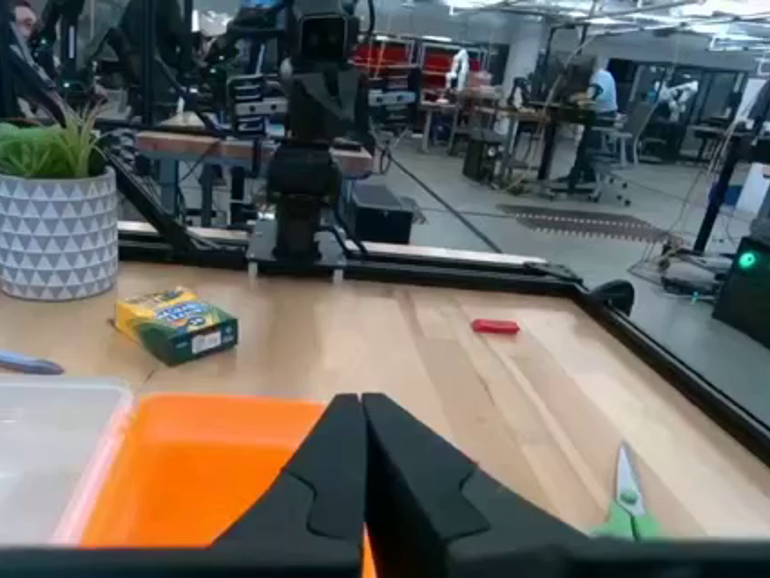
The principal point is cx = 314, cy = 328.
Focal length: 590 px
position of the green-handled scissors wrt camera, x right, y down, z forward, units centimetres? (19.8, 12.3, 36.6)
